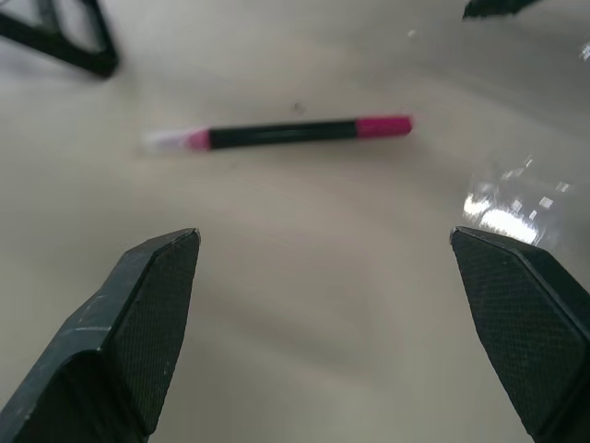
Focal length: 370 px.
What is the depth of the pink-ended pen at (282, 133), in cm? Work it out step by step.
True span ≈ 13.6 cm
Edges: (147, 143), (411, 125)
Span in pixels = √((411 − 147)² + (143 − 125)²) = 265 px
Depth = focal length × true span ÷ span in pixels = 370 × 13.6 ÷ 265 = 19.0 cm
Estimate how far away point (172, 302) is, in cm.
7.9
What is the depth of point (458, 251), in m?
0.098
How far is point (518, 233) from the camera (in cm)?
17.2
